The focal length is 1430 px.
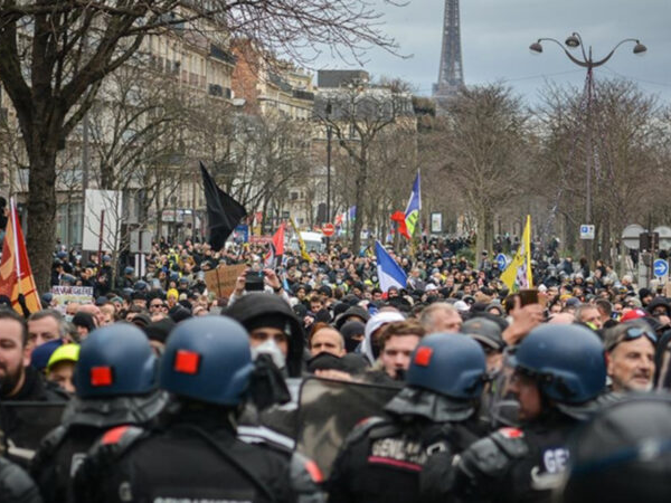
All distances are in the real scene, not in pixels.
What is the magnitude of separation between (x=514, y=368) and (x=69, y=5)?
11.4m

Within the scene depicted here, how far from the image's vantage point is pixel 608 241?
54.9 m

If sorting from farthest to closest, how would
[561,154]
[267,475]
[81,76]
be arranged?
[561,154] → [81,76] → [267,475]

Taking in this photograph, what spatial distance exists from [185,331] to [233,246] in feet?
171

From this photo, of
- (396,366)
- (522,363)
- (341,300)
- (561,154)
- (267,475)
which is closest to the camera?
(267,475)

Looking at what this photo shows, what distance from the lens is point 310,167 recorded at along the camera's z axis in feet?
250

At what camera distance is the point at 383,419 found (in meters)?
4.89

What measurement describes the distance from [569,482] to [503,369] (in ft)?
8.03

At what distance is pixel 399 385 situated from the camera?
539 centimetres

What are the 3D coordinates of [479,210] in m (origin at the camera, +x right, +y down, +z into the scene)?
(6.36, -1.81, 63.34)

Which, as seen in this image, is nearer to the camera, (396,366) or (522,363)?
(522,363)

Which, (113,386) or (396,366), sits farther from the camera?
(396,366)

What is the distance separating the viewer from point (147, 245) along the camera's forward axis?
27288 mm

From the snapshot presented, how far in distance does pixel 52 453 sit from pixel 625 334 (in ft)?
9.82

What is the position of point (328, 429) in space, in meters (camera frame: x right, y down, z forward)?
(-0.03, 0.64, 5.14)

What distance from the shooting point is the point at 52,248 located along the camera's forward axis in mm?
17878

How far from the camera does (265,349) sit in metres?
5.31

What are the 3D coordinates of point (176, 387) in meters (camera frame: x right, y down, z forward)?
(-0.44, 0.37, 3.96)

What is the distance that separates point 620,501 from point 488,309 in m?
12.9

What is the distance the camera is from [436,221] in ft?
243

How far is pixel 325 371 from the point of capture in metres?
6.65

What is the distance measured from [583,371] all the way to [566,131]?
180ft

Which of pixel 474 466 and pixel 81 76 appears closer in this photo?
pixel 474 466
